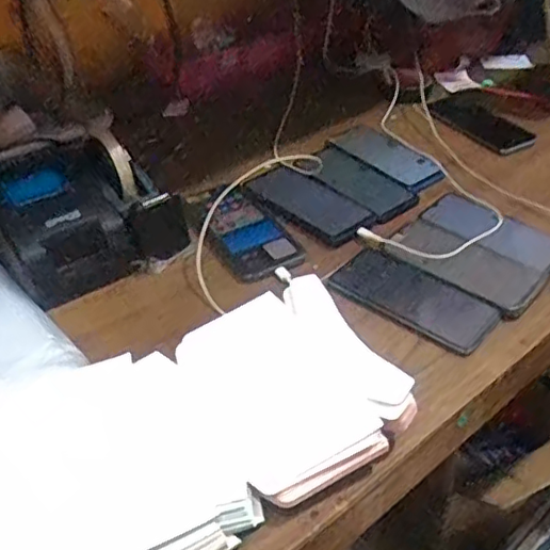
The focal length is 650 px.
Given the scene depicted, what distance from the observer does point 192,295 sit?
65.1 centimetres

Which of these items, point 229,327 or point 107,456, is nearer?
point 107,456

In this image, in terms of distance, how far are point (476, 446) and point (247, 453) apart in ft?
1.897

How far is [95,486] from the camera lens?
1.534ft

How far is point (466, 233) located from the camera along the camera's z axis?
0.713 m

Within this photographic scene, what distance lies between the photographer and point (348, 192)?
0.751m

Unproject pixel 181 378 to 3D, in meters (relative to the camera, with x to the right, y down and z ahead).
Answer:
(-0.078, 0.087, 0.541)

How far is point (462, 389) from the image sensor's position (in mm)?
551

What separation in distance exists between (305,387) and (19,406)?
22.3cm

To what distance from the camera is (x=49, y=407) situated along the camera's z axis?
0.513 metres

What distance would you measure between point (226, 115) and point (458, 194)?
0.337 metres

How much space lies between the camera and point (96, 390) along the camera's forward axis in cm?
52.7

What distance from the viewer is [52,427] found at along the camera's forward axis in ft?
1.646

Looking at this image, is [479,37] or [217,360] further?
[479,37]

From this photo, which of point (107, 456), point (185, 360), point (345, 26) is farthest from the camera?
point (345, 26)

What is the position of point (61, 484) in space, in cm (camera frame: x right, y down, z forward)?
(-15.4, 15.1, 46.8)

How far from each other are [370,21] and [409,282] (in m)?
0.493

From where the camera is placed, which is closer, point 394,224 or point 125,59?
point 394,224

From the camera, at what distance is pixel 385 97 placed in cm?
93.9

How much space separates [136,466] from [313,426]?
0.445 feet

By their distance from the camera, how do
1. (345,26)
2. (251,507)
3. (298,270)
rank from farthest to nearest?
(345,26) → (298,270) → (251,507)

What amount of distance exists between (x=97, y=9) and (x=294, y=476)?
0.702 m

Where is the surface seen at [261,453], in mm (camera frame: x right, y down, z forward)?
(-10, 134, 478)
